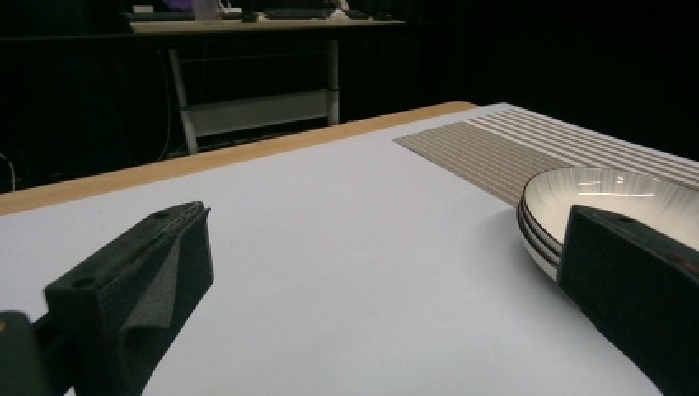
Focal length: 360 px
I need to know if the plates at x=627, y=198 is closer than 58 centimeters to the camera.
yes
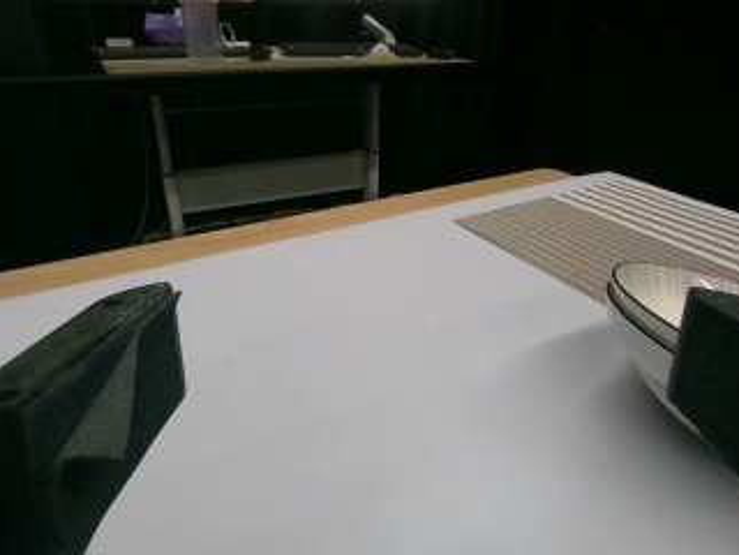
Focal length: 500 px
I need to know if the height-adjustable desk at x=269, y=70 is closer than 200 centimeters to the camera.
yes
